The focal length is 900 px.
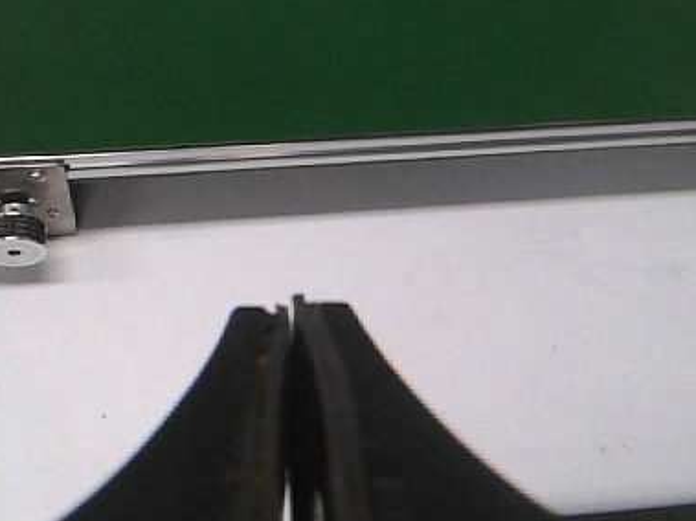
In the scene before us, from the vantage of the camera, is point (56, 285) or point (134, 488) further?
point (56, 285)

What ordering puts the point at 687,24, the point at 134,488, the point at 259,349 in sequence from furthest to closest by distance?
the point at 687,24
the point at 259,349
the point at 134,488

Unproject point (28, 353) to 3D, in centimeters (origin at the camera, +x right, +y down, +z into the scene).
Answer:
(-14.7, 4.3, 41.3)

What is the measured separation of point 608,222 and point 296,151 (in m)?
0.180

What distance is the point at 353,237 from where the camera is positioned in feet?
1.510

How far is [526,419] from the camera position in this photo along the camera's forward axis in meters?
0.431

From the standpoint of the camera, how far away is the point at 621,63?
438 mm

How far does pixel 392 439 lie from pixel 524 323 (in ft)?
1.227

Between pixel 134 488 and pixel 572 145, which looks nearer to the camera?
pixel 134 488

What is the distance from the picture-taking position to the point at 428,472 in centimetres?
8.1

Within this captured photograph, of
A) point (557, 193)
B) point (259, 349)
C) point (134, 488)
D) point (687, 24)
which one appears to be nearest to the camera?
point (134, 488)

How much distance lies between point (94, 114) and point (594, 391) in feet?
0.866

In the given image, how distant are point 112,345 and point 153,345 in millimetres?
19

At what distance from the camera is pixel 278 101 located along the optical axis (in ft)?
1.331

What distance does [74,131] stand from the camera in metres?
0.387

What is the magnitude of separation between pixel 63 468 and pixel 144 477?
340mm

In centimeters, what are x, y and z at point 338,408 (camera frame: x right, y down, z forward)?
(-0.1, 1.5, 9.3)

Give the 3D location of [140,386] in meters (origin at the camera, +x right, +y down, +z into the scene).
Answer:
(-0.095, 0.057, 0.414)

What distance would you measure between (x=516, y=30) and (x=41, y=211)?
24.5cm

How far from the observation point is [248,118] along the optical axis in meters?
0.400

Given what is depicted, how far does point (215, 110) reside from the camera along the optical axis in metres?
0.400

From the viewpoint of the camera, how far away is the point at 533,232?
0.475 metres

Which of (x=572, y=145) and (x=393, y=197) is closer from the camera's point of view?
(x=572, y=145)
